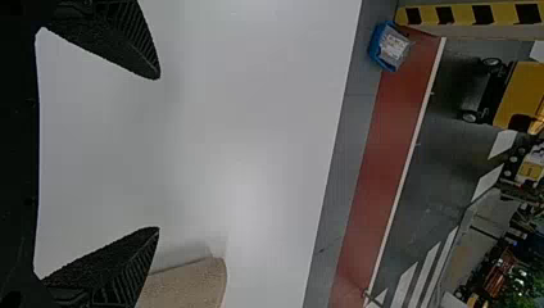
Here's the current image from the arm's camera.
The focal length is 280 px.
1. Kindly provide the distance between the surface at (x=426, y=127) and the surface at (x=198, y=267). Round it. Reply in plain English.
I get 300 centimetres.
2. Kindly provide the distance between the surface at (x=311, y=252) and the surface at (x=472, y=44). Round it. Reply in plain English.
I get 339 centimetres.
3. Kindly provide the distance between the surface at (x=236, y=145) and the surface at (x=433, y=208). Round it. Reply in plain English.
I get 426 centimetres.
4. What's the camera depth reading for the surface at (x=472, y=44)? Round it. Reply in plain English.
Somewhere near 289 centimetres.
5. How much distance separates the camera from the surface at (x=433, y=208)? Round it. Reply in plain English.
385 centimetres, roughly.
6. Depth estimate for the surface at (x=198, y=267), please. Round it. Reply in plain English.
I'd say 34 centimetres.
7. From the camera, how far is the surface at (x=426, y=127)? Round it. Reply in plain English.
280 centimetres, roughly.
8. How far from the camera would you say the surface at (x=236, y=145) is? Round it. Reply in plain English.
Looks like 33 centimetres.
